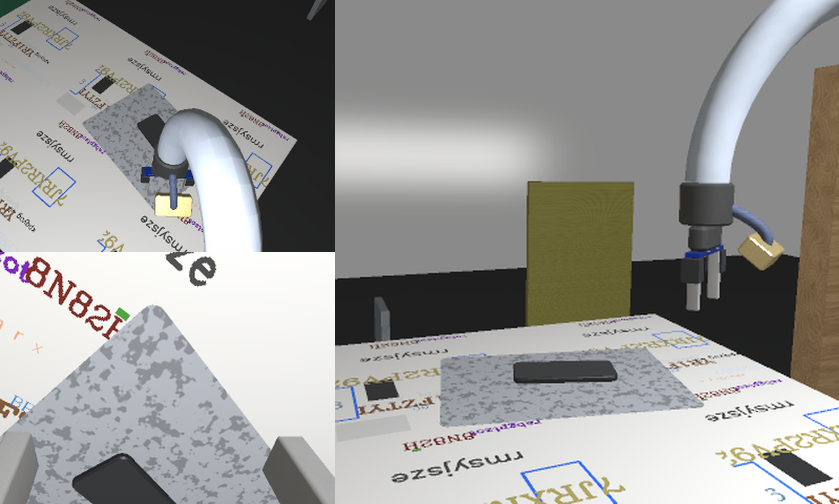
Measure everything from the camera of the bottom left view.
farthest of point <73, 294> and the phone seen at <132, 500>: The phone seen at <132, 500>.
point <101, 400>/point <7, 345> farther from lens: Point <101, 400>.
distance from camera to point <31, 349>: 19 cm.
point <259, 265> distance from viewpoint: 19 cm.
